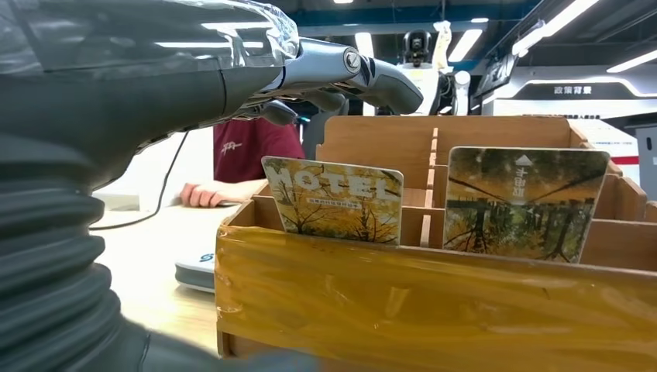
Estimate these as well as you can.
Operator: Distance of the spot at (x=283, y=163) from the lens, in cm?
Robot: Close to 12.2 centimeters.
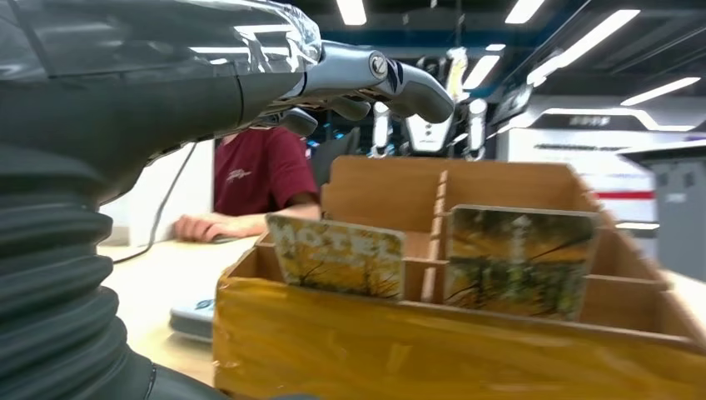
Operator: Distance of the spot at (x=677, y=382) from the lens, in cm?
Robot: Close to 12.1 centimeters.
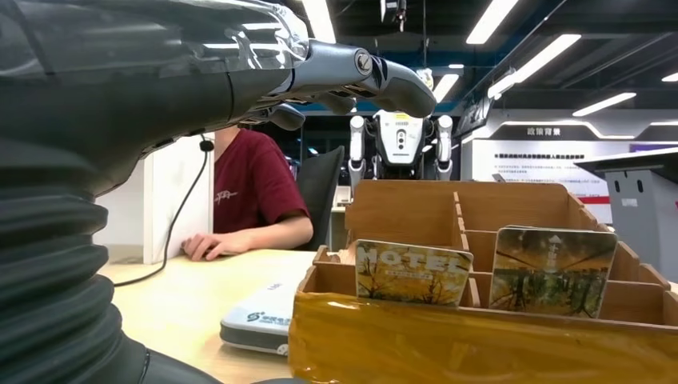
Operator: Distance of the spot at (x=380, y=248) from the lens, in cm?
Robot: Close to 15.6 centimeters.
